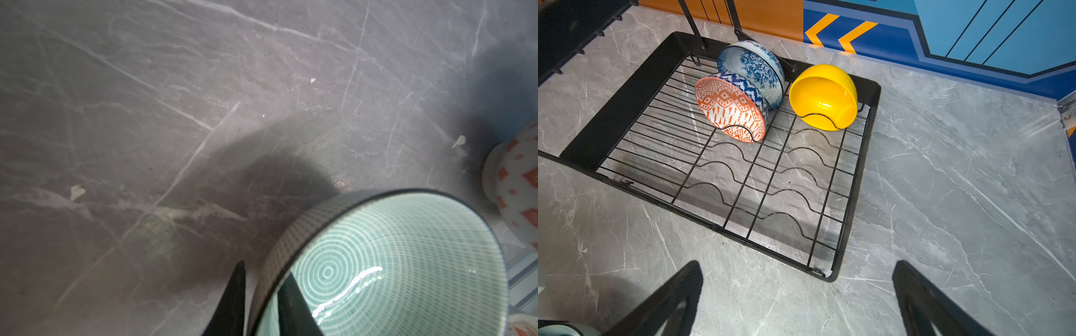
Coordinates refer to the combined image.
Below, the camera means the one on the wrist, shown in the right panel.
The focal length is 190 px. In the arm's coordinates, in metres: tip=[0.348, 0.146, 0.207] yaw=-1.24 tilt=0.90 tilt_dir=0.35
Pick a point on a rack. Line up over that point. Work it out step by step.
Rack: pixel (622, 104)
Going straight down, the gripper lands at: (802, 261)
Gap right in the picture ≈ -0.302 m
Gap up in the picture ≈ 0.226 m
Picture right, in the arm's axes = (cos(yaw), sin(yaw)) = (cos(-1.24), sin(-1.24)) = (0.325, -0.946)
Picture up, in the arm's axes = (-sin(yaw), cos(yaw)) = (0.946, 0.325)
Move = gap right · picture right + gap up · picture up = -0.302 · (0.325, -0.946) + 0.226 · (0.946, 0.325) = (0.116, 0.359) m
New position = tip + move = (0.348, 0.146) + (0.116, 0.359) = (0.464, 0.505) m
Length of the move = √(0.116² + 0.359²) = 0.377 m
Already lined up (within 0.02 m)? 0.377 ≥ 0.02, so no
